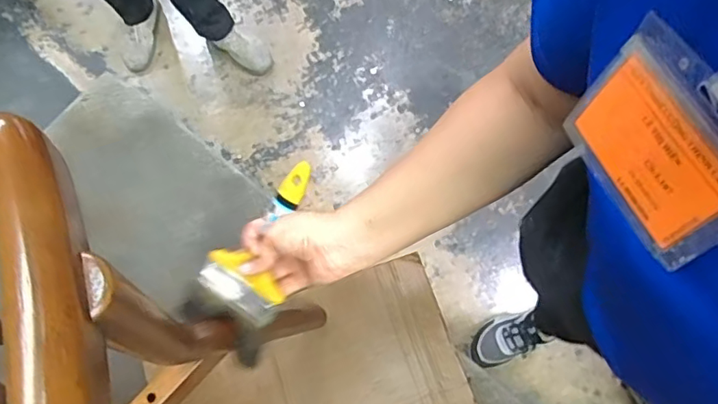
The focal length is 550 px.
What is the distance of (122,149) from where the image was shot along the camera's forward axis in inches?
42.09

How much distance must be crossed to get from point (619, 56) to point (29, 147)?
294mm

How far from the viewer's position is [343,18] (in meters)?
1.63

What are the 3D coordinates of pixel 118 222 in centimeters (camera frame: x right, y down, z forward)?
(-43.8, 3.8, 99.6)

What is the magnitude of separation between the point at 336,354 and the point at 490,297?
0.55 metres

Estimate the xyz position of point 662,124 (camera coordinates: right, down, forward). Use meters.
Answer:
(0.145, -0.037, 0.261)

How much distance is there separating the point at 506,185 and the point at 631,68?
0.22m

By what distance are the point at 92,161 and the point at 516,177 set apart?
85.6cm

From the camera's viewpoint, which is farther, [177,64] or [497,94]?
[177,64]

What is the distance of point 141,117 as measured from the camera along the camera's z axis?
1117mm

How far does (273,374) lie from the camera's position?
0.96 m

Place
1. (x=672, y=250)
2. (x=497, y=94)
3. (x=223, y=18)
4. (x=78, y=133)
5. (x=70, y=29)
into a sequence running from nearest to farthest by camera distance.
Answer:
(x=672, y=250) → (x=497, y=94) → (x=78, y=133) → (x=223, y=18) → (x=70, y=29)

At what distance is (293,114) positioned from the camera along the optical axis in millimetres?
1556

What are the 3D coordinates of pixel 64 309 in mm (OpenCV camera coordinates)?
(-130, 47, 241)

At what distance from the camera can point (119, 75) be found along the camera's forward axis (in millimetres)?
1579

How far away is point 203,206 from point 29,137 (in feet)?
2.65

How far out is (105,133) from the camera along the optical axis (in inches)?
42.64

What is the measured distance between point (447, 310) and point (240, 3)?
1093 mm

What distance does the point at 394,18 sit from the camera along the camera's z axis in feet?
5.31

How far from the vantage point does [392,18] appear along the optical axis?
162.0 cm

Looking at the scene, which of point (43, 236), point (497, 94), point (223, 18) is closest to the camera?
point (43, 236)

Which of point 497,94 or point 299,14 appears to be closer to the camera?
point 497,94
